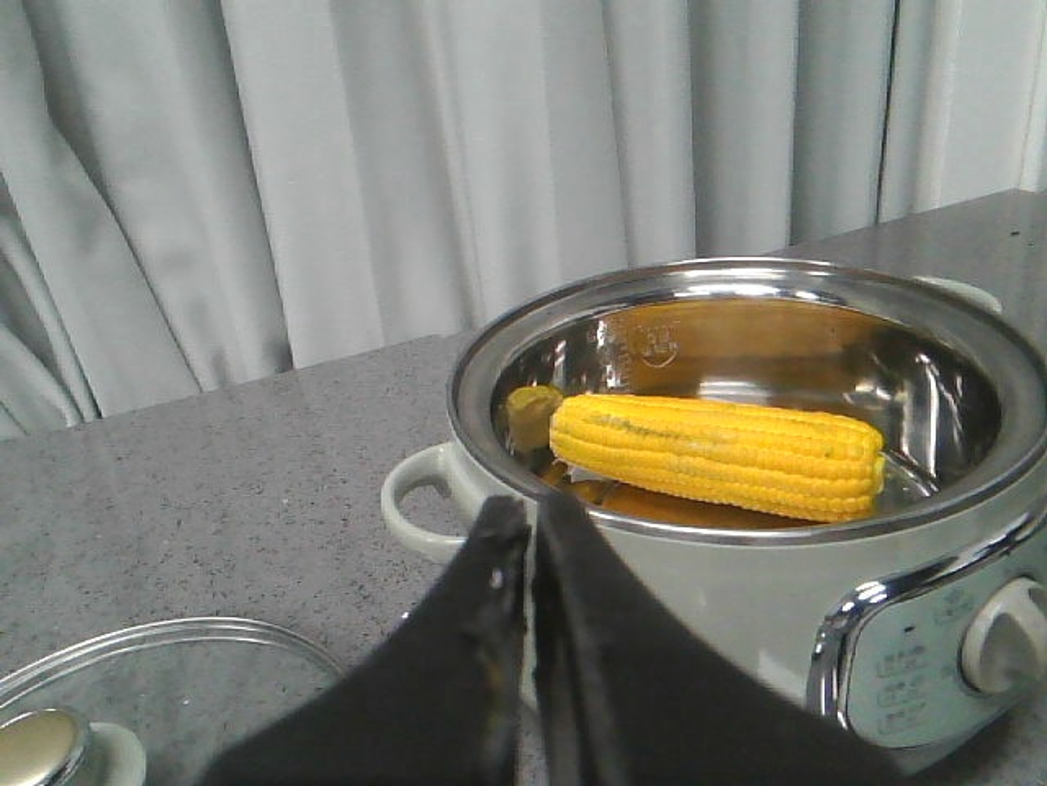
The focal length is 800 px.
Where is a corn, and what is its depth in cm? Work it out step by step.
Location: (787, 462)
Endpoints: (550, 435), (880, 474)
Size in the image = √((880 - 550)² + (474 - 435)²) = 332 px
Real size ≈ 15.4 cm
Distance = focal length · real size / size in the image = 800 · 15.4 / 332 = 37.1 cm
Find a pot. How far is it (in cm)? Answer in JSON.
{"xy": [895, 621], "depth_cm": 24.6}
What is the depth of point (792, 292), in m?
0.424
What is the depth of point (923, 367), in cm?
37.4
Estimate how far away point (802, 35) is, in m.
0.783
